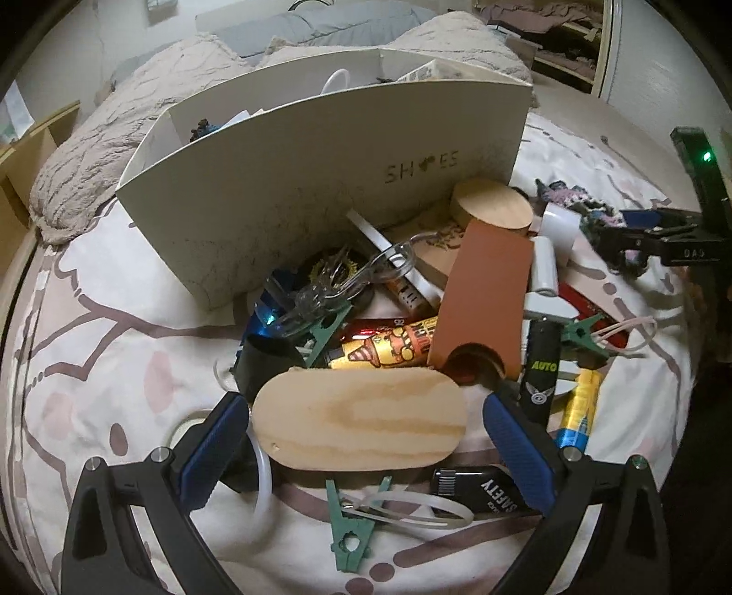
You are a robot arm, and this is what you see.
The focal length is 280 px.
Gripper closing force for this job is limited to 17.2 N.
<question>Can you tell me which is farther away, the surface at column 123, row 291 or the surface at column 375, row 494?</question>
<answer>The surface at column 123, row 291</answer>
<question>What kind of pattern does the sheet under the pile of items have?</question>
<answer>It has brown branch-like lines with leaf-like spots on a pale background.</answer>
<question>Distance from camera: which is greater, the cream shoe box at column 320, row 183 or the surface at column 418, row 427?</question>
<answer>The cream shoe box at column 320, row 183</answer>
<question>what is distance of the surface at column 427, row 240 to the camera</question>
<answer>185 millimeters</answer>
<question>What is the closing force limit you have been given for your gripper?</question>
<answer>17.2 N</answer>
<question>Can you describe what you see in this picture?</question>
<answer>I see a pale open box on a patterned bed sheet, with a pile of small items such as lighters, green clips, glasses and wooden pieces in front of it, and my gripper fingers at the bottom.</answer>
<question>Out of the surface at column 232, row 410 and the point at column 485, row 302, which one is the farther away?</question>
<answer>The point at column 485, row 302</answer>
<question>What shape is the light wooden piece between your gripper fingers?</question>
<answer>It is a flat, elongated oval with rounded ends.</answer>
